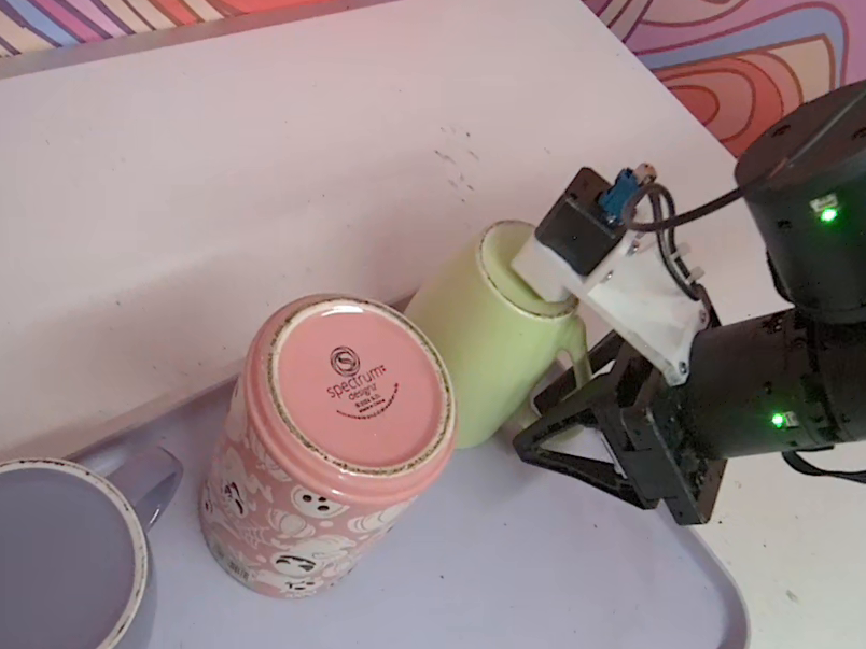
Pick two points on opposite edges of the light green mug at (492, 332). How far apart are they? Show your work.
Actual size ≈ 7.9 cm
Edge pixels: (450, 259), (529, 396)
Apparent size = √((529 − 450)² + (396 − 259)²) = 158 px
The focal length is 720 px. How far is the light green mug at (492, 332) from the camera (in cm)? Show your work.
Depth = focal length × actual size ÷ apparent size = 720 × 7.9 ÷ 158 = 36.0 cm
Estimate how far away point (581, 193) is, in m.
0.314
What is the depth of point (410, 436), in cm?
27.0
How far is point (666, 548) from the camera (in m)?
0.429
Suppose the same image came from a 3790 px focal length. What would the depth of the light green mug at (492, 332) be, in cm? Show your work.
Depth = focal length × actual size ÷ apparent size = 3790 × 7.9 ÷ 158 = 189.5 cm
